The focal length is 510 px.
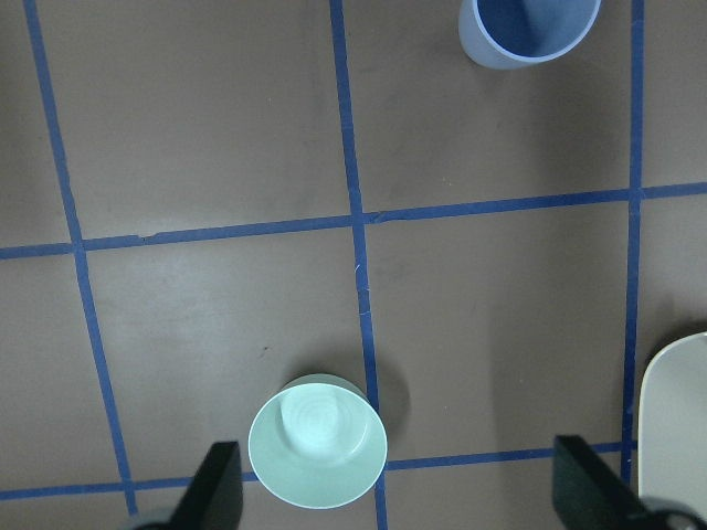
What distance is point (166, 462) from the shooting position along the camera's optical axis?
0.498 m

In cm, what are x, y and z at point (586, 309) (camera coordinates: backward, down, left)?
(-46.0, 4.0, -20.6)

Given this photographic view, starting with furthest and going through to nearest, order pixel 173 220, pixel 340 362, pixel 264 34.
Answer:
1. pixel 340 362
2. pixel 173 220
3. pixel 264 34

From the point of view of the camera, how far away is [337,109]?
1.388 ft

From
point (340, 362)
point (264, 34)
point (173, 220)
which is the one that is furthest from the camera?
point (340, 362)

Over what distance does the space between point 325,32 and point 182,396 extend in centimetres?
34.6

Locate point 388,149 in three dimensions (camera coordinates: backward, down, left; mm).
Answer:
(-430, -97, -27)

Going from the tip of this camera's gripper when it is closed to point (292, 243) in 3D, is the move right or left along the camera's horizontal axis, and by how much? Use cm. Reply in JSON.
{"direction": "left", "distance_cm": 6.7}

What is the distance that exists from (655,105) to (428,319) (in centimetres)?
25.9

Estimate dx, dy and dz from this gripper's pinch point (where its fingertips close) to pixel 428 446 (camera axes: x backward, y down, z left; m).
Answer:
(-0.332, 0.116, -0.057)

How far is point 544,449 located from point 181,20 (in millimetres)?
497

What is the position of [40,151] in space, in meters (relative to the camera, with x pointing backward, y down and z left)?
(-0.433, -0.096, 0.267)

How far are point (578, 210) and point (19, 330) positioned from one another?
0.511 metres

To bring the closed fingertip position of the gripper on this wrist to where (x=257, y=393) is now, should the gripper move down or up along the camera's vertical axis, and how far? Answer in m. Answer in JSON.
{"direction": "down", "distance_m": 0.063}

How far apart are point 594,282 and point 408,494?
0.880ft

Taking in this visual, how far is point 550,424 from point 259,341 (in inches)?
11.21

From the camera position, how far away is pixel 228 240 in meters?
0.448

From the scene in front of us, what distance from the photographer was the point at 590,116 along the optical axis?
423mm

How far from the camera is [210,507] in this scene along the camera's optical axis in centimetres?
11.4

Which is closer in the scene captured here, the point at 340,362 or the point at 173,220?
the point at 173,220

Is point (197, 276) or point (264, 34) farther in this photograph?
point (197, 276)

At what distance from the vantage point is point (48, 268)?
45.5 cm

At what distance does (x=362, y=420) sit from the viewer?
482 millimetres

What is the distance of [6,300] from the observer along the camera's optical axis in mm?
462

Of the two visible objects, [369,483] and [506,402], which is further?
[506,402]

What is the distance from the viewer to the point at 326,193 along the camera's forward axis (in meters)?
0.439

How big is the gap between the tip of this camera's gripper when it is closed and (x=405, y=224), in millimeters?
300
